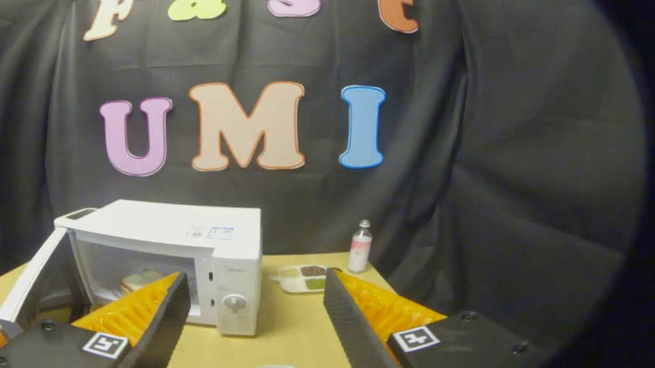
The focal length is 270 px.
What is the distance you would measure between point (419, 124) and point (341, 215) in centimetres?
45.4

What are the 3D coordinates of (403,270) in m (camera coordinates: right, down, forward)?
(0.340, 0.405, 1.039)

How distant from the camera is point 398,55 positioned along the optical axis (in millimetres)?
839

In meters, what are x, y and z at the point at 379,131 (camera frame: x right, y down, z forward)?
(0.184, -0.198, 0.885)

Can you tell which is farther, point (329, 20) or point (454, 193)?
point (454, 193)

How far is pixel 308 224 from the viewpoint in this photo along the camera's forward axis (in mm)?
904

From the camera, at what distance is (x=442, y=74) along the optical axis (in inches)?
33.34

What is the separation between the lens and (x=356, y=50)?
80.6 cm

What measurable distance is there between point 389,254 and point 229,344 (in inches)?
28.37

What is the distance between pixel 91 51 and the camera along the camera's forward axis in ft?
1.817

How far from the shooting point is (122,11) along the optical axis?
561mm

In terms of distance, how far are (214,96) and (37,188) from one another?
2.699 ft

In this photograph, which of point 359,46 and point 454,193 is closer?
point 359,46

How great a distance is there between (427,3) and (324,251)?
3.913ft

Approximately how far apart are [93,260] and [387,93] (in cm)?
102.6

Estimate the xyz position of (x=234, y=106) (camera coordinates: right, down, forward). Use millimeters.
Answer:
(-285, -280, 765)

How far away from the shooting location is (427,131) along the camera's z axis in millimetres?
896

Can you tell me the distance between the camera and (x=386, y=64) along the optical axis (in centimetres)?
83.7

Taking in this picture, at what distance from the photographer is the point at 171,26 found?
0.644m

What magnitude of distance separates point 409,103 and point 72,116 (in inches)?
48.05
